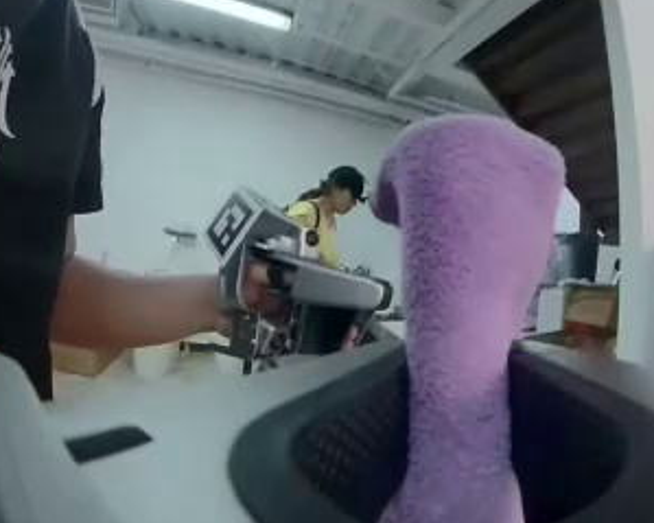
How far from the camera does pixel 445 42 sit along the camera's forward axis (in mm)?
1802

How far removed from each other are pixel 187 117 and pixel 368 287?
3373 millimetres

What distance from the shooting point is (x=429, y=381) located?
8.8cm

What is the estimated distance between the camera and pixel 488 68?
202.1 cm

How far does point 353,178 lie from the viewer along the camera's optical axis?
1.56 metres

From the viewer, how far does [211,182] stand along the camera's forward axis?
10.272 feet

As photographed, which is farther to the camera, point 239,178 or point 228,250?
point 239,178

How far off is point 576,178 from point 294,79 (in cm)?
277.4

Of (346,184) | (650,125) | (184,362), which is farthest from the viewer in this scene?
(184,362)

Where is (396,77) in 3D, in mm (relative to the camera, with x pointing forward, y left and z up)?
(2699, -556, 1674)

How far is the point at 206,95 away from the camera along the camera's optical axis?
3.06m

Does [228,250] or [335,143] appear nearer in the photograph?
[228,250]

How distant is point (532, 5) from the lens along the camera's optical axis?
1.20 m

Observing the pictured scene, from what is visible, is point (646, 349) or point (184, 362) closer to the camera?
point (646, 349)

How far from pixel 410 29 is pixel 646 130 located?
196.4cm

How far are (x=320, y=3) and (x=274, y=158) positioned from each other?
60.28 inches

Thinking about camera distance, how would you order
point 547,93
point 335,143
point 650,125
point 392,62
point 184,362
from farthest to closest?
point 335,143 > point 184,362 > point 392,62 > point 547,93 > point 650,125

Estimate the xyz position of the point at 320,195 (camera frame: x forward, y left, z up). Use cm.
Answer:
(159.5, 3.8, 30.5)

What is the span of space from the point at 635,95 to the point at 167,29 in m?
3.74

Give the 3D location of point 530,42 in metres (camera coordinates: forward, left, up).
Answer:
(1.548, -1.253, 1.423)

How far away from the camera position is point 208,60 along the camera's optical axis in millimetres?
2745

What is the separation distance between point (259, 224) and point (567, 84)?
239.2 cm

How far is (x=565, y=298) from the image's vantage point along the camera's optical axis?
5.020ft
